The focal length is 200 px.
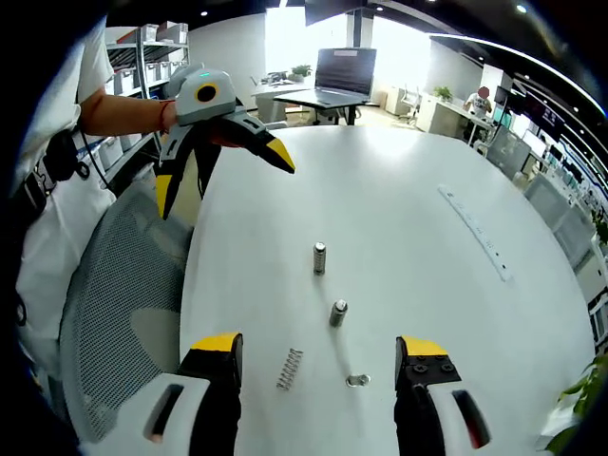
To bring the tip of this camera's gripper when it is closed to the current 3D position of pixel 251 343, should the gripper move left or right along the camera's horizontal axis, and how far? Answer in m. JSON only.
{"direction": "left", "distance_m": 0.080}

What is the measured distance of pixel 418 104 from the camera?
2.90 metres

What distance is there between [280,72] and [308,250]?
3.26m

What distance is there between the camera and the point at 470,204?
0.41 metres

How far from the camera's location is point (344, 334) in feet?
0.74

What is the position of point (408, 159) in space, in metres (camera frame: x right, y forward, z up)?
(0.292, 0.530, 0.252)

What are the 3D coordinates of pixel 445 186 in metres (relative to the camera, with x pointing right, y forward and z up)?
(0.357, 0.448, 0.149)

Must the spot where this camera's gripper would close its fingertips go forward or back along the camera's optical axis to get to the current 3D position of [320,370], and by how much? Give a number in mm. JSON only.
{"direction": "forward", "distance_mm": 73}

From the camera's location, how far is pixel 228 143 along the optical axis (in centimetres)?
24.9

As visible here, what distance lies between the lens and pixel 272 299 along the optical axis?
0.26 metres

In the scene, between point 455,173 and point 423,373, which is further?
point 455,173

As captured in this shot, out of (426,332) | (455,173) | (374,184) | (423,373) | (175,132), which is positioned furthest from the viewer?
(455,173)

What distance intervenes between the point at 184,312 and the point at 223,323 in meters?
0.07

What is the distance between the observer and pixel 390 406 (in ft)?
0.54

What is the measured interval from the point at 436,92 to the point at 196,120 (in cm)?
451.3

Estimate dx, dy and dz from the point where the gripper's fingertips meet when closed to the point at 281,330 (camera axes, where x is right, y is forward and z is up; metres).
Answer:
(-0.043, 0.105, -0.047)

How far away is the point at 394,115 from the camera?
3.44 m

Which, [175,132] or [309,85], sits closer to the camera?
[175,132]

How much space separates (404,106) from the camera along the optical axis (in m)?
3.19

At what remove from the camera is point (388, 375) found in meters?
0.19

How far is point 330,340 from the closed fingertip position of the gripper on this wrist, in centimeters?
11.4

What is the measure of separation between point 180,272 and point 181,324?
10.8 centimetres

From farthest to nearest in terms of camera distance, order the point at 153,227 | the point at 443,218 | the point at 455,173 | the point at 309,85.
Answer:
the point at 309,85, the point at 455,173, the point at 443,218, the point at 153,227

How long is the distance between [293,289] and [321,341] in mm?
81

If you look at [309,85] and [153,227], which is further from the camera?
[309,85]

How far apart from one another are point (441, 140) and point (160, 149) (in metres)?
2.13

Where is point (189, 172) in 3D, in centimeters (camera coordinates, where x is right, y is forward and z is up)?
(-136.2, 182.6, 76.4)
